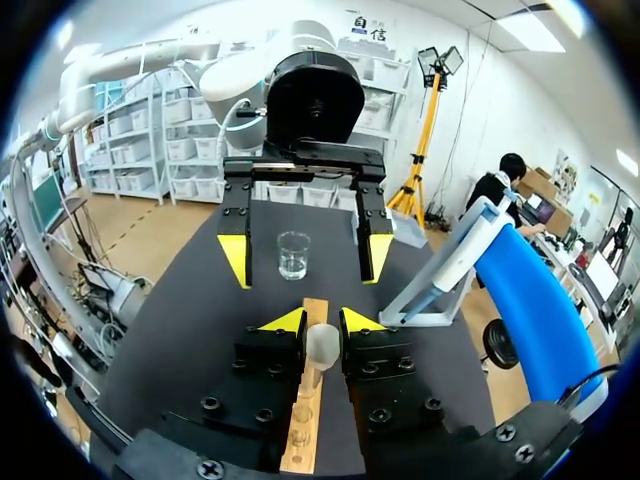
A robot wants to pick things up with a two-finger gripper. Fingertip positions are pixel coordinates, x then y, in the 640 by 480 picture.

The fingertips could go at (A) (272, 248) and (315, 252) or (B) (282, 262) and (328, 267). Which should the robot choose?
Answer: A

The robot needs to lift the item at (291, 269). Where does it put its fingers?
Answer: [[272, 252], [313, 254]]

